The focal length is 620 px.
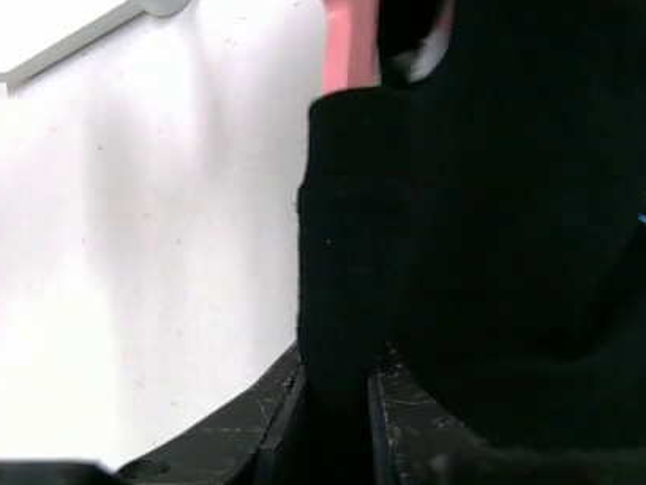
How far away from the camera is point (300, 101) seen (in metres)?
0.440

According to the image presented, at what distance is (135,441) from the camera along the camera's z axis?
461mm

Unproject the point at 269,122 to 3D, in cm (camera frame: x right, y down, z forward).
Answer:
(-3.7, -8.4, 44.9)

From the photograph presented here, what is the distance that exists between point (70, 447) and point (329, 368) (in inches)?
17.56

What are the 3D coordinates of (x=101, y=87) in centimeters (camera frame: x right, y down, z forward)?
(-18.0, -12.6, 52.6)

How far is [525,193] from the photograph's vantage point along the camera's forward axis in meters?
0.208

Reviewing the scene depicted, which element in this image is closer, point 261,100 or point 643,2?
point 643,2

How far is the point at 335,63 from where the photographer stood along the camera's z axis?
0.142 m

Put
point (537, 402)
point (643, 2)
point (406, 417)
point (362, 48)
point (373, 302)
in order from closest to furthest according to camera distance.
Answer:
point (406, 417), point (373, 302), point (362, 48), point (537, 402), point (643, 2)

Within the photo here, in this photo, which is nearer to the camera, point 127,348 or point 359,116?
point 359,116

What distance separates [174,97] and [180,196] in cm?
7.9

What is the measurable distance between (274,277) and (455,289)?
256 millimetres

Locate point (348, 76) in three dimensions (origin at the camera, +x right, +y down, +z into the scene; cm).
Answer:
(0.6, -3.6, 13.9)

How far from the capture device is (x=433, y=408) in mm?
96

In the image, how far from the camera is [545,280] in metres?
0.206

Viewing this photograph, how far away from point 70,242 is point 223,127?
16.6 cm

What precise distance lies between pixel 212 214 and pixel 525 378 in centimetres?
31.1

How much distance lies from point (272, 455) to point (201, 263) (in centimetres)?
38.7

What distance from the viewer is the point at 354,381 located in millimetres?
115

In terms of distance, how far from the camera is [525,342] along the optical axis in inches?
7.81

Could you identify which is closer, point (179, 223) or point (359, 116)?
point (359, 116)

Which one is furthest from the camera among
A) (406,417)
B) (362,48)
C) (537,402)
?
(537,402)

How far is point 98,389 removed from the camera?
0.484 m
